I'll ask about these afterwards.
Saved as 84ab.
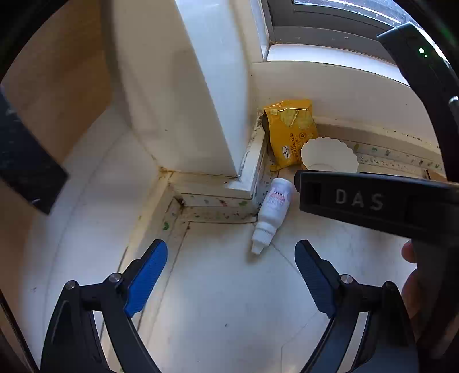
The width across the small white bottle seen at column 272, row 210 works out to 20 mm.
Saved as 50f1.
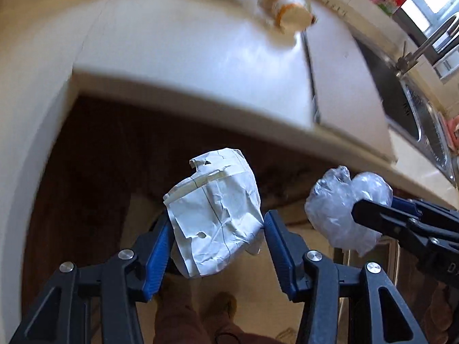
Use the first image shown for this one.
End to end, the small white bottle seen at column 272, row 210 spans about 61 mm.
